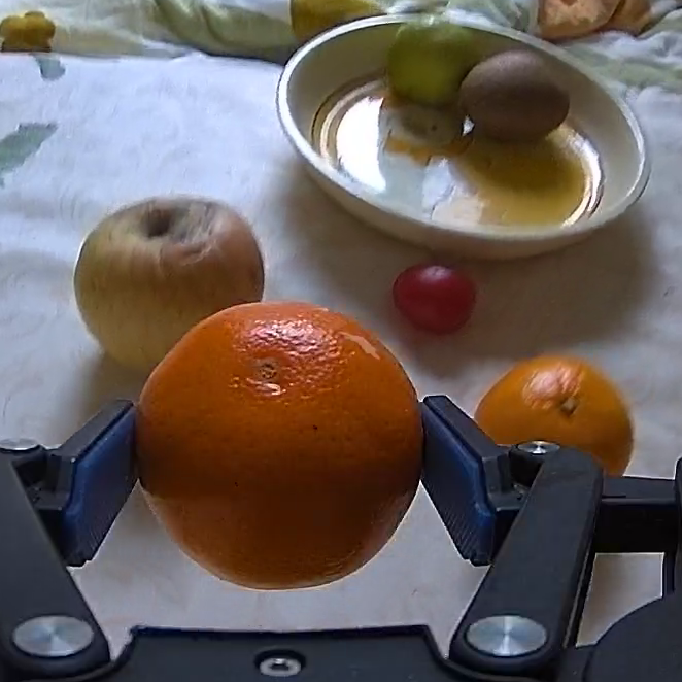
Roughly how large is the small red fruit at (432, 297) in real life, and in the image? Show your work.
True span ≈ 3.4 cm
Opposite edges: (393, 288), (473, 308)
Apparent span = √((473 - 393)² + (308 - 288)²) = 82 px
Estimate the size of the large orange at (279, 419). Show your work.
True span ≈ 5.0 cm
Opposite edges: (279, 302), (279, 587)
Apparent span = 587 - 302 = 285 px
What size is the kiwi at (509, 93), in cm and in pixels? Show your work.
True span ≈ 5.0 cm
Opposite edges: (489, 58), (536, 139)
Apparent span = √((536 - 489)² + (139 - 58)²) = 94 px
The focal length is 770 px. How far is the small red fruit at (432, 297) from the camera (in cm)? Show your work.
Distance = focal length · true span / apparent span = 770 · 3.4 / 82 = 31.9 cm
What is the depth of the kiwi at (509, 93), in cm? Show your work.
Distance = focal length · true span / apparent span = 770 · 5.0 / 94 = 41.0 cm
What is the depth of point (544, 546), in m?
0.076
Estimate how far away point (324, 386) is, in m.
0.122
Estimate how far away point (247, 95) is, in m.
0.437
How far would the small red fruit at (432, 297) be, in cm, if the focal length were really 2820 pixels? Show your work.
Distance = focal length · true span / apparent span = 2820 · 3.4 / 82 = 116.9 cm
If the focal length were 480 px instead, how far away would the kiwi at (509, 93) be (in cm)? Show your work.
Distance = focal length · true span / apparent span = 480 · 5.0 / 94 = 25.5 cm
